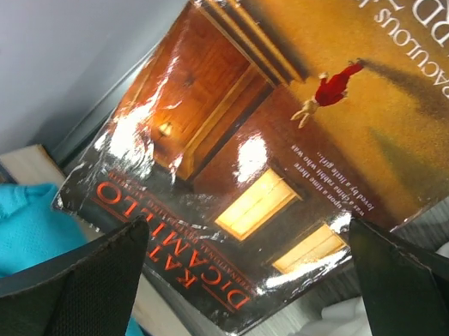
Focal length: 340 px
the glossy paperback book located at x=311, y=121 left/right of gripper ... right
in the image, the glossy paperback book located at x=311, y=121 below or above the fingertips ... above
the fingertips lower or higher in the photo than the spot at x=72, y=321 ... higher
